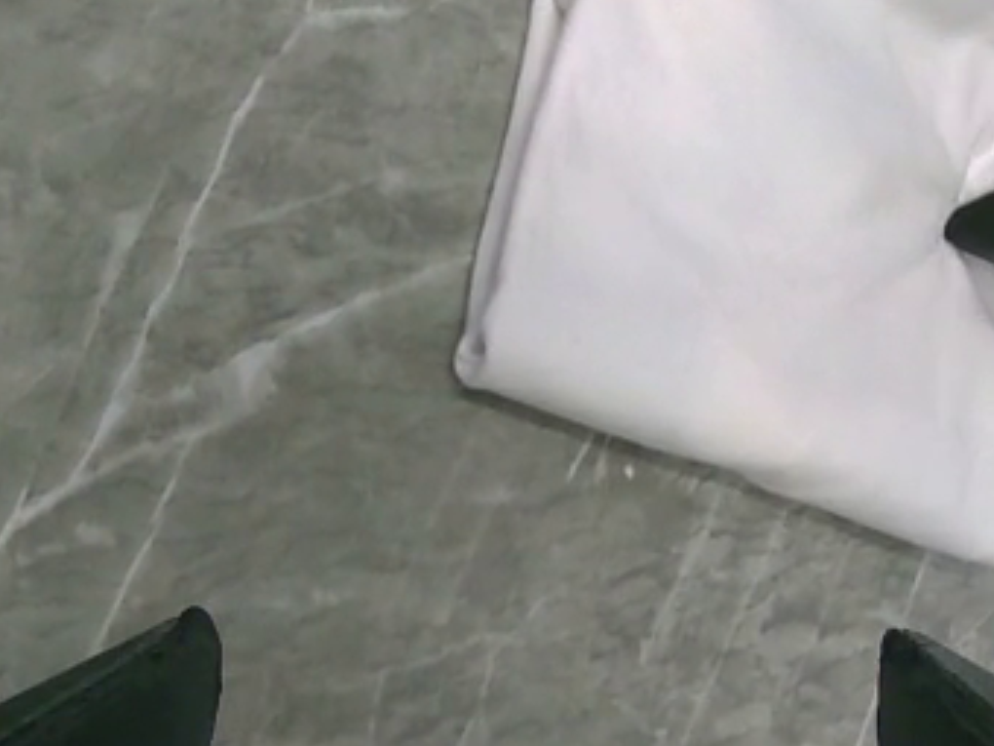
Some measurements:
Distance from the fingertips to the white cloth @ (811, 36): 30.5 cm.
